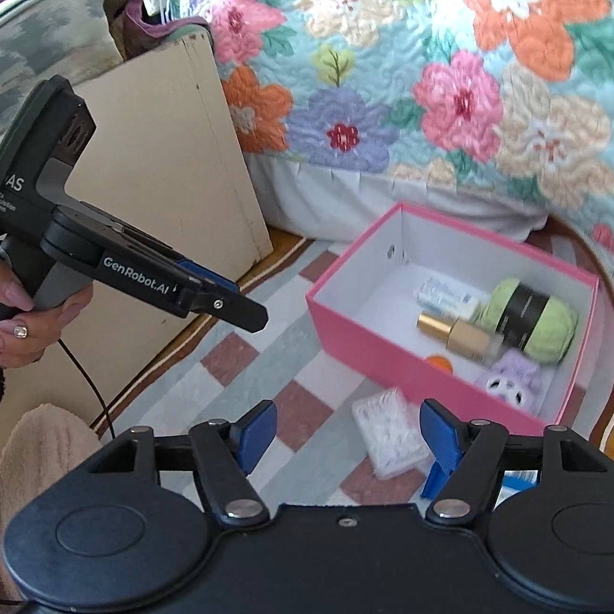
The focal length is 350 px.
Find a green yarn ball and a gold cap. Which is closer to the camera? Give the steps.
Green yarn ball: at (549, 342), depth ≈ 35.6 cm
Gold cap: at (436, 327), depth ≈ 43.0 cm
Comparison: 35.6 < 43.0
Closer: green yarn ball
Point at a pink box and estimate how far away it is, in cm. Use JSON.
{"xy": [365, 310], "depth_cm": 49.1}
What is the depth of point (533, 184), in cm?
35.4
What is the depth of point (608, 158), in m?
0.237
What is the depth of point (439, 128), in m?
0.420
